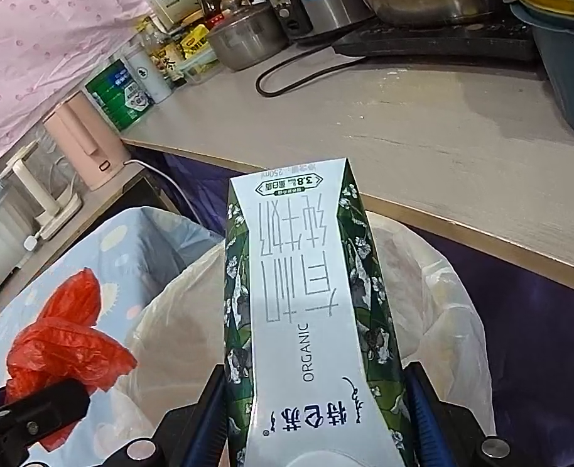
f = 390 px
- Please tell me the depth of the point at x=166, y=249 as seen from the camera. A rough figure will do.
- 0.57 m
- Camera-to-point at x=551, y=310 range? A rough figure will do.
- 0.29 m
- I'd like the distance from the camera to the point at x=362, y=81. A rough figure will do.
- 0.44 m
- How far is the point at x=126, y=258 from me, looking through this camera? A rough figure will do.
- 0.47 m
